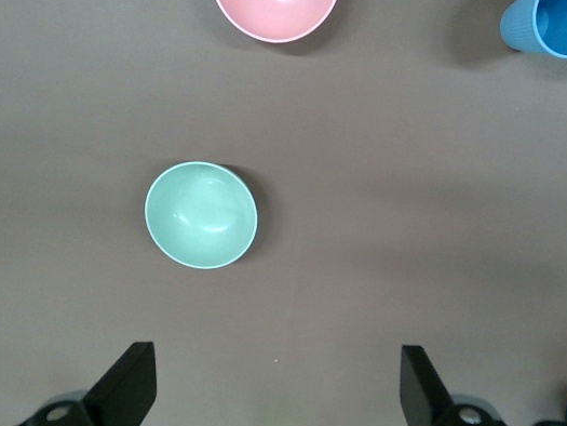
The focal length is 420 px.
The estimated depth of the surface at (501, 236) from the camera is 54.0 cm.
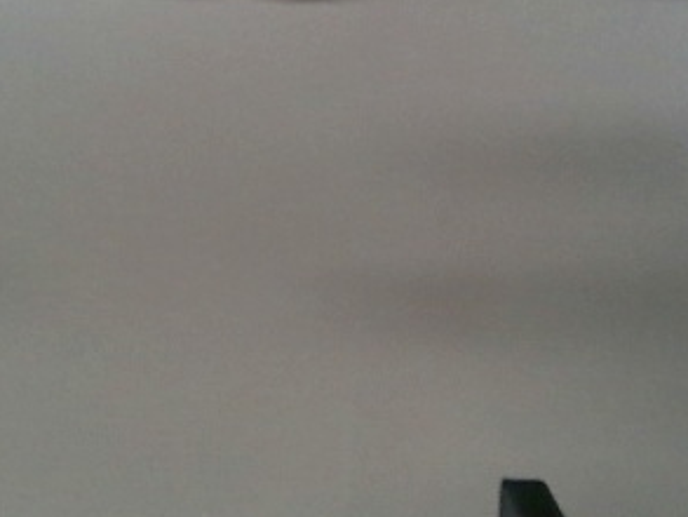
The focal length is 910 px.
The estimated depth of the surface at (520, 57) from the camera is 46.8 cm.
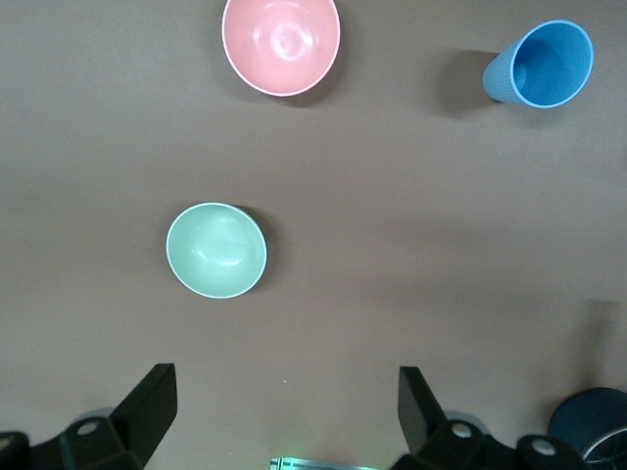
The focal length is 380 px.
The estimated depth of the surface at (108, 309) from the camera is 60.0 cm.
